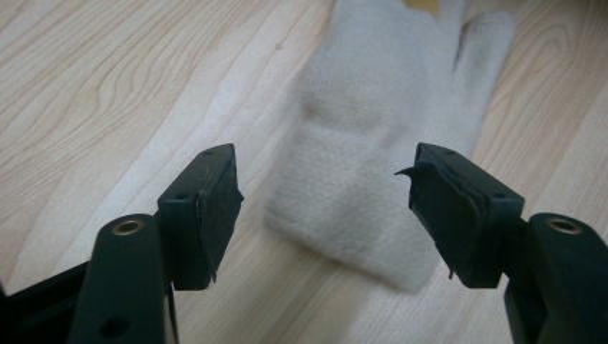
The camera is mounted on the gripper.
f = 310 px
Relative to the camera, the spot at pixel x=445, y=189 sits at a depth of 8.6 centimeters.
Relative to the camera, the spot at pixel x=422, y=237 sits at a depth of 14.1 centimeters.
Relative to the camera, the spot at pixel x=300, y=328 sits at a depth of 12.5 centimeters.
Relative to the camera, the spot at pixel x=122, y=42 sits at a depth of 16.4 centimeters.
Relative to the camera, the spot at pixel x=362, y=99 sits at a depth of 16.2 centimeters.
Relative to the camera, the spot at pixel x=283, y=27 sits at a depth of 17.4 centimeters.
